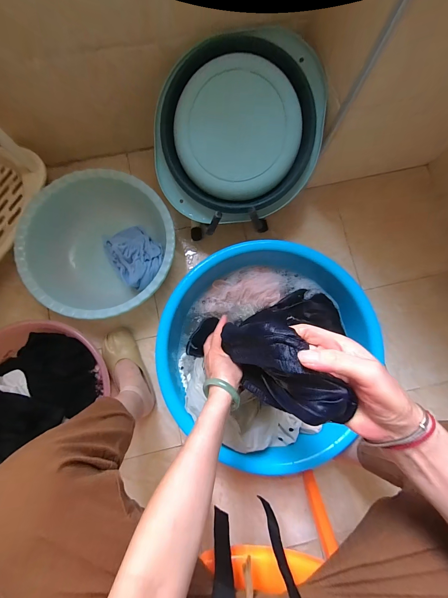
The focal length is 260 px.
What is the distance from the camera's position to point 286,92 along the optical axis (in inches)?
21.45

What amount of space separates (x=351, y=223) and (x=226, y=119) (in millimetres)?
445

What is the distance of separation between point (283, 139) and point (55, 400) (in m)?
0.740

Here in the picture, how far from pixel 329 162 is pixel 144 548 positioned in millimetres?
820

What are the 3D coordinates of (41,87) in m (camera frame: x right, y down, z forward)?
(-0.450, -0.521, 0.654)

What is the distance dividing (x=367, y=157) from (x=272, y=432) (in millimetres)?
709

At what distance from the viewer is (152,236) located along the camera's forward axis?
80.1cm

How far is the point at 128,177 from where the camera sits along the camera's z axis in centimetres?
68.9

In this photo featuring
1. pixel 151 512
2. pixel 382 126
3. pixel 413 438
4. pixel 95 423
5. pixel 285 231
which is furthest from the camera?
pixel 285 231

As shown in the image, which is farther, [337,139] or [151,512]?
[337,139]

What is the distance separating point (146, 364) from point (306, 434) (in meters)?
0.442

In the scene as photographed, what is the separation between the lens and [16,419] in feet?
1.662

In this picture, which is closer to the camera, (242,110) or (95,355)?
(242,110)

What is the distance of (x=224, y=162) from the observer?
597mm

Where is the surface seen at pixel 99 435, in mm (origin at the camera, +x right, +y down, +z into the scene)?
(-180, 197, 384)

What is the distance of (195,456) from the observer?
0.344 metres

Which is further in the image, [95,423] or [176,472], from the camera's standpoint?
[95,423]

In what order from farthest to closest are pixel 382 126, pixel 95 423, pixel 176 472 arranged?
1. pixel 382 126
2. pixel 95 423
3. pixel 176 472

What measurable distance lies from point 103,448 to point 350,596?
37.6cm

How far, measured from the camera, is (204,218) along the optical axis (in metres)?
0.669

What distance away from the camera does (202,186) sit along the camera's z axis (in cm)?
62.1

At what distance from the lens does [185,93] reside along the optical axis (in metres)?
0.552

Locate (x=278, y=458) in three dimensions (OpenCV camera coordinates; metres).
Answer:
(0.113, 0.332, 0.551)
